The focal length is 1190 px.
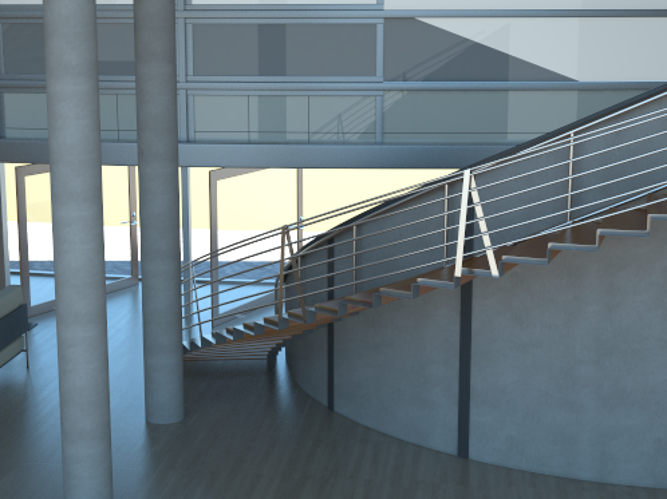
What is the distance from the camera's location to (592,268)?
9.76 meters

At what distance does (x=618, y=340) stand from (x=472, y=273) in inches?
67.2

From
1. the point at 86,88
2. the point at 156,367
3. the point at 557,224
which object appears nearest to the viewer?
the point at 86,88

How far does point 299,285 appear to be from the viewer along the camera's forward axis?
9866mm

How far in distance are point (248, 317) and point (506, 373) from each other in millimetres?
5683

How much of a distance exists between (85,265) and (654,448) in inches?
192

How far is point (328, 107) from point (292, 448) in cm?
530

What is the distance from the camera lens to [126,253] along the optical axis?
16.8 meters

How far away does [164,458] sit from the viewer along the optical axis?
1058 cm

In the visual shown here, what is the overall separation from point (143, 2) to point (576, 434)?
537cm

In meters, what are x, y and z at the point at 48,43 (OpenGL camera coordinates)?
(-2.05, 1.48, -8.47)

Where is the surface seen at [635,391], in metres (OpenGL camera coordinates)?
(2.48, -1.17, -9.85)

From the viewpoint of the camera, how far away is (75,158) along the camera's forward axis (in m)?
8.60

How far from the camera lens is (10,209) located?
76.6ft

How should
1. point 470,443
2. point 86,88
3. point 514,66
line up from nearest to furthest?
point 86,88 → point 470,443 → point 514,66

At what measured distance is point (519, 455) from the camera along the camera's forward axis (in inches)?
407

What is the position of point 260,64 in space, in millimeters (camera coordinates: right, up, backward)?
(-906, 2293, -14669)

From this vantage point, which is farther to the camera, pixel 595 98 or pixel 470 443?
pixel 595 98

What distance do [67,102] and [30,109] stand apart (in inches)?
276

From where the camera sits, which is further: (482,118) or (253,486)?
(482,118)

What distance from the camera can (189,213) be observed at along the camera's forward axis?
1513cm

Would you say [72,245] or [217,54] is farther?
[217,54]

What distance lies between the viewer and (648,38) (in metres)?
14.6
